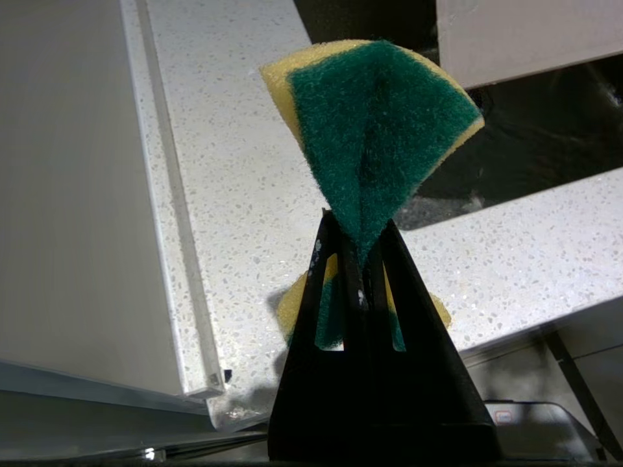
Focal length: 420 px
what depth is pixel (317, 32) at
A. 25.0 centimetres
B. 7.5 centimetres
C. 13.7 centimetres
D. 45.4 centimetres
D.

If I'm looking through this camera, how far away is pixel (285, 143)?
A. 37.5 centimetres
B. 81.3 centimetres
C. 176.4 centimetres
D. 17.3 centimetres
A.

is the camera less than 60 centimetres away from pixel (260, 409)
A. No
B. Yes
B.

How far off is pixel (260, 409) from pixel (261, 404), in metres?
0.003 metres

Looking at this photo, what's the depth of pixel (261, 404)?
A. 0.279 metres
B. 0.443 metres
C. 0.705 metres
A.

